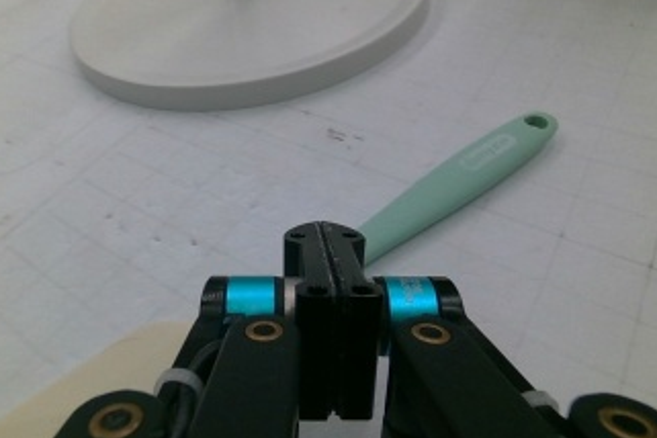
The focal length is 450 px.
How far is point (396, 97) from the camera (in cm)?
19.1
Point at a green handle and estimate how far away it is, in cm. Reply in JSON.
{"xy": [475, 168], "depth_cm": 14.8}
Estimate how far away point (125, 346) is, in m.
0.133
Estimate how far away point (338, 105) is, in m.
0.192
